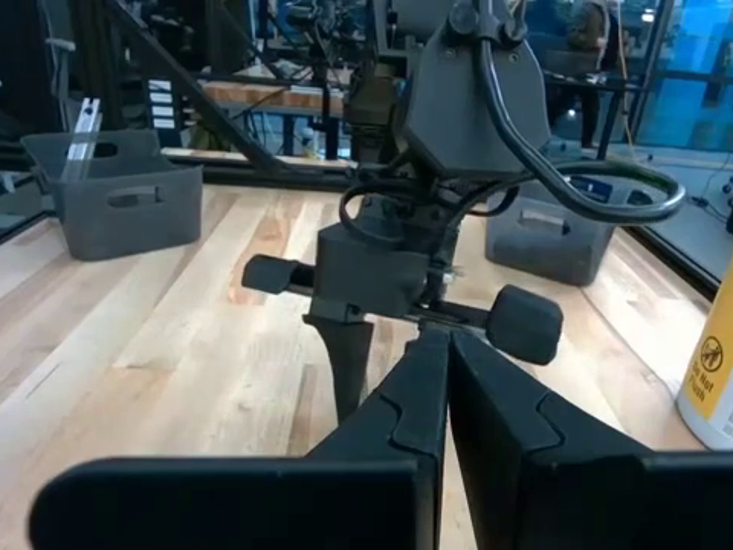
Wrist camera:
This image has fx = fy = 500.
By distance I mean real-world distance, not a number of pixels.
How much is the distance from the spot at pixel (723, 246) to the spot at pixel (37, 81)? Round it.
441cm
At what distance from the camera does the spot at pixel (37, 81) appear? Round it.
312cm
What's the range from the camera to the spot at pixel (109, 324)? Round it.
41cm
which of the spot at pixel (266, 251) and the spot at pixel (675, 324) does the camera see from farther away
The spot at pixel (266, 251)
